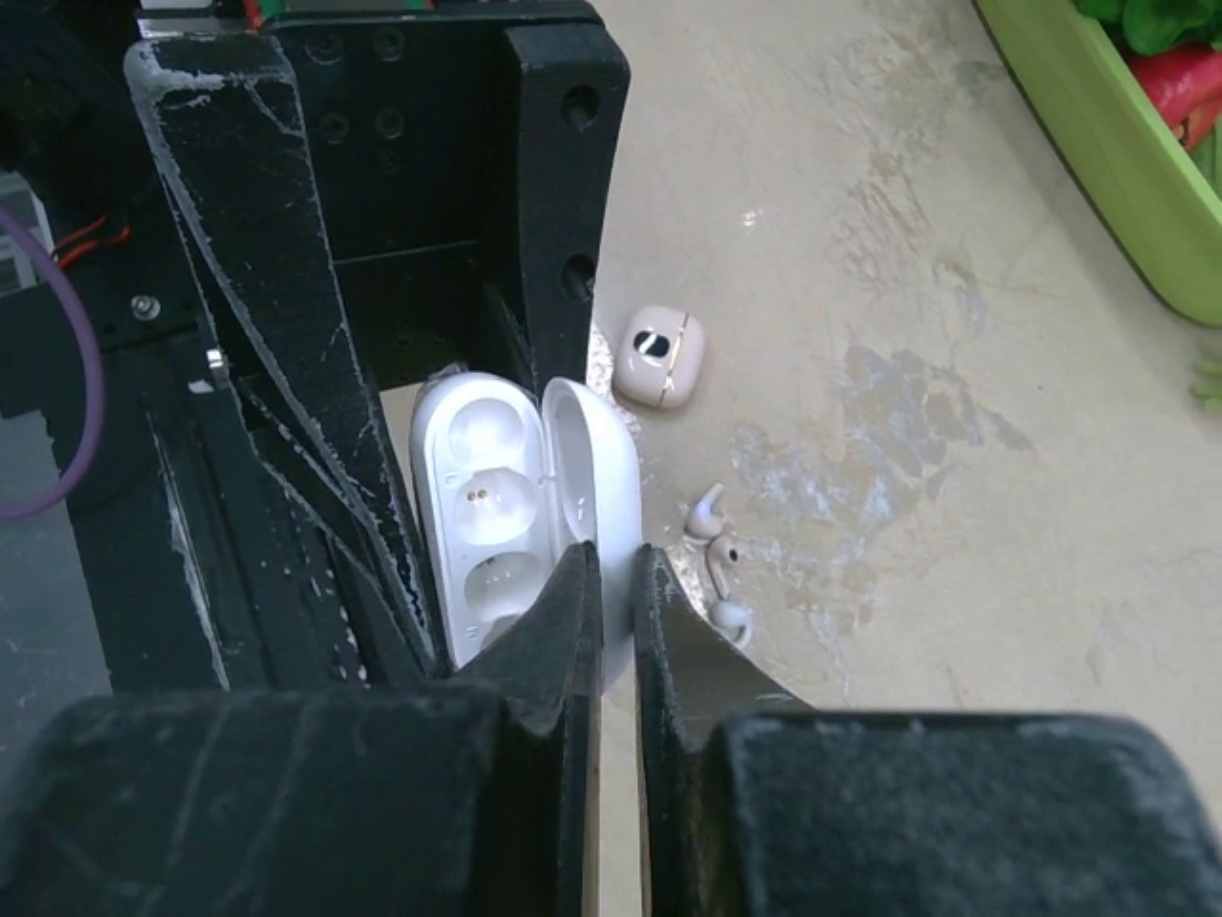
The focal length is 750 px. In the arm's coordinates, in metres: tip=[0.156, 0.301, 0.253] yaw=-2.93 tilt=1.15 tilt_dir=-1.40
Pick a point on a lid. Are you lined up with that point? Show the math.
Lid: at (596, 463)
Going straight down, the gripper lands at: (586, 630)
Offset right in the picture ≈ -0.005 m
Offset up in the picture ≈ 0.016 m
Picture right, in the arm's axes = (cos(yaw), sin(yaw)) = (cos(-2.93), sin(-2.93)) = (-0.978, -0.210)
Picture up, in the arm's axes = (-sin(yaw), cos(yaw)) = (0.210, -0.978)
Move = offset right × picture right + offset up × picture up = -0.005 × (-0.978, -0.210) + 0.016 × (0.210, -0.978) = (0.008, -0.015) m
Target = tip + move = (0.156, 0.301) + (0.008, -0.015) = (0.164, 0.286) m
Distance to move = √(0.008² + (-0.015)²) = 0.017 m
Lined up (within 0.02 m)? 0.017 < 0.02, so yes
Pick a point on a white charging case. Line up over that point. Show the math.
White charging case: at (520, 482)
Going straight down, the gripper lands at: (586, 630)
Offset right in the picture ≈ -0.020 m
Offset up in the picture ≈ 0.016 m
Picture right, in the arm's axes = (cos(yaw), sin(yaw)) = (cos(-2.93), sin(-2.93)) = (-0.978, -0.210)
Picture up, in the arm's axes = (-sin(yaw), cos(yaw)) = (0.210, -0.978)
Move = offset right × picture right + offset up × picture up = -0.020 × (-0.978, -0.210) + 0.016 × (0.210, -0.978) = (0.023, -0.011) m
Target = tip + move = (0.156, 0.301) + (0.023, -0.011) = (0.179, 0.290) m
Distance to move = √(0.023² + (-0.011)²) = 0.025 m
Already lined up (within 0.02 m)? 0.025 ≥ 0.02, so no
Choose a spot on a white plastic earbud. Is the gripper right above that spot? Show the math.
White plastic earbud: at (707, 524)
Going straight down, the gripper lands at: (586, 630)
Offset right in the picture ≈ 0.060 m
Offset up in the picture ≈ 0.052 m
Picture right, in the arm's axes = (cos(yaw), sin(yaw)) = (cos(-2.93), sin(-2.93)) = (-0.978, -0.210)
Picture up, in the arm's axes = (-sin(yaw), cos(yaw)) = (0.210, -0.978)
Move = offset right × picture right + offset up × picture up = 0.060 × (-0.978, -0.210) + 0.052 × (0.210, -0.978) = (-0.048, -0.063) m
Target = tip + move = (0.156, 0.301) + (-0.048, -0.063) = (0.108, 0.238) m
Distance to move = √((-0.048)² + (-0.063)²) = 0.079 m
Lined up (within 0.02 m)? 0.079 ≥ 0.02, so no
